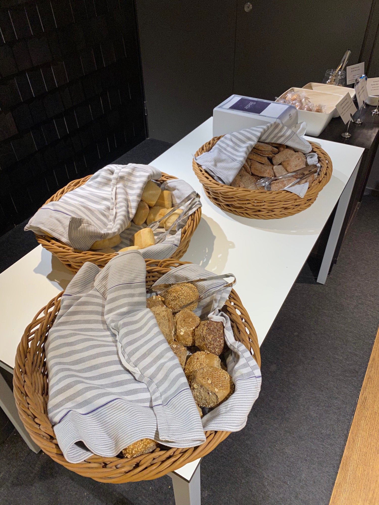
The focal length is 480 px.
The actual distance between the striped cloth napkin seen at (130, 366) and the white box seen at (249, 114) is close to 962 mm.
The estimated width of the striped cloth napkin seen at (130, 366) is 420 mm.
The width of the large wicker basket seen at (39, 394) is 420 mm.
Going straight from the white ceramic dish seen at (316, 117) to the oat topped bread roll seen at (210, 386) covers 1293 mm.
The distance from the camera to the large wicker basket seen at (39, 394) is 868 mm.
